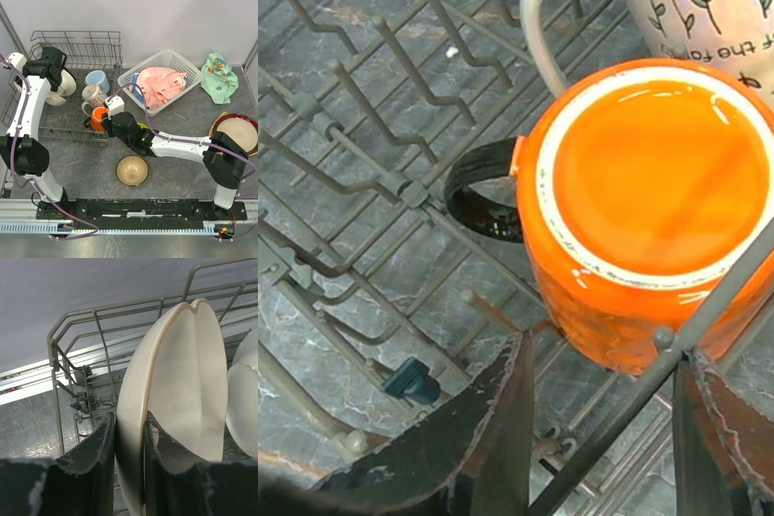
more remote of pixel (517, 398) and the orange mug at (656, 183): orange mug at (656, 183)
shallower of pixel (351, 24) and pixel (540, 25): pixel (540, 25)
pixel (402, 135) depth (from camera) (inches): 15.2
